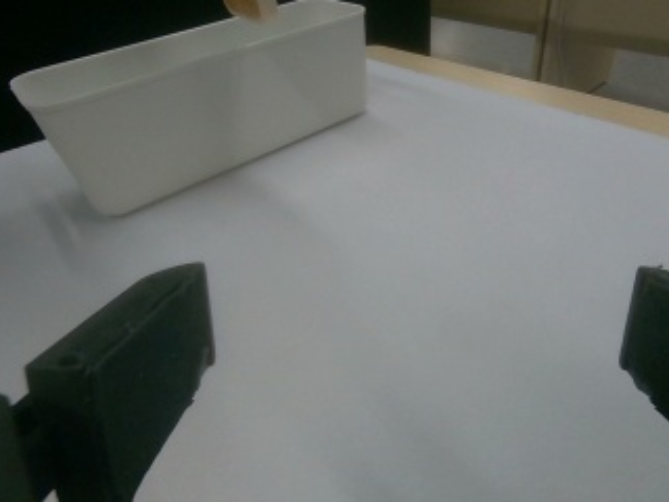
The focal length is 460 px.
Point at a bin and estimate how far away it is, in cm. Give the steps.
Position in the image: (193, 103)
Edge pixels: (54, 150), (364, 54)
Size in the image = sqrt((364 - 54)^2 + (150 - 54)^2) = 325 px
True size: about 26.1 cm
Distance = focal length * true size / size in the image = 460 * 26.1 / 325 = 36.9 cm
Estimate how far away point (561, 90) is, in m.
0.509
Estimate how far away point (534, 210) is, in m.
0.315
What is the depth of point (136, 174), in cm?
34.3
